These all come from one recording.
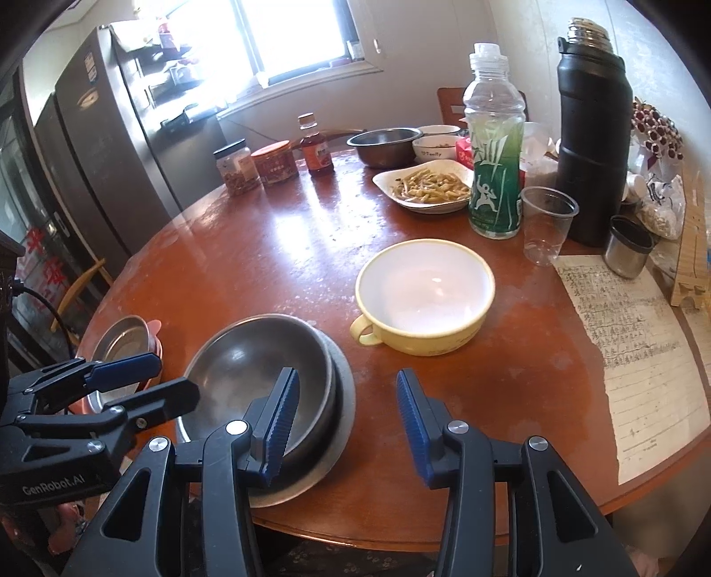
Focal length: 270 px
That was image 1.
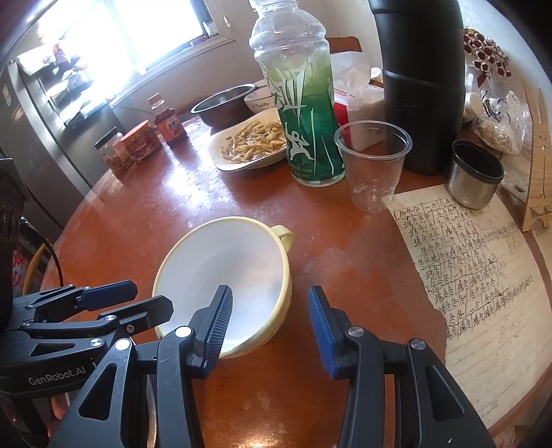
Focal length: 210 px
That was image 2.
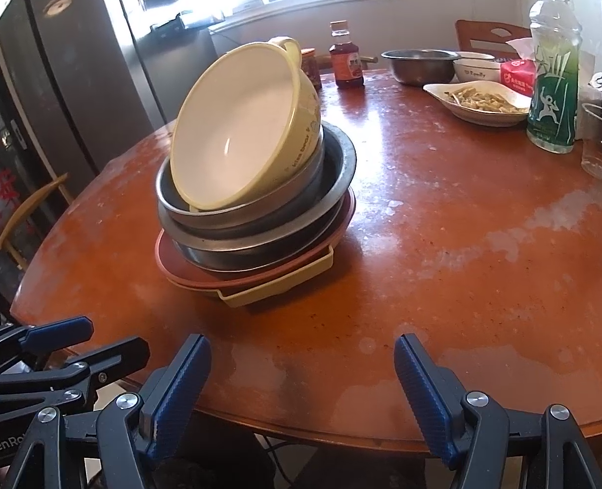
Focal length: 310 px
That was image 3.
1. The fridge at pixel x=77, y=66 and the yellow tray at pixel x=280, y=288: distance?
130.8 centimeters
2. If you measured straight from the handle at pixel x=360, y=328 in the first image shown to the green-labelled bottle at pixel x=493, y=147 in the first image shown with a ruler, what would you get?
22.6 centimeters
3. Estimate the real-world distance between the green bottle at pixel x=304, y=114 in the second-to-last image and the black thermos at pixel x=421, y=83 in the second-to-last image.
12.4 centimeters
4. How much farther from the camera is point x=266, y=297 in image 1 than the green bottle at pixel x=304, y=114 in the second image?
15.2 centimeters
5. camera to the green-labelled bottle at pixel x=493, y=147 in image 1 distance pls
21.8 centimeters
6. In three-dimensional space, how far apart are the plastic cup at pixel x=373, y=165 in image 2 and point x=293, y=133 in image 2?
8.8 centimeters
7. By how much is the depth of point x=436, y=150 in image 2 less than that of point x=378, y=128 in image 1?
102.0 centimeters
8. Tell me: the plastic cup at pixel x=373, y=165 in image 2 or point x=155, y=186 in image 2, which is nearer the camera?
The plastic cup at pixel x=373, y=165 in image 2
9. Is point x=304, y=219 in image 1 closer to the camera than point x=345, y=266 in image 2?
No
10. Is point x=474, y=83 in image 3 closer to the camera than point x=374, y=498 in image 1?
No
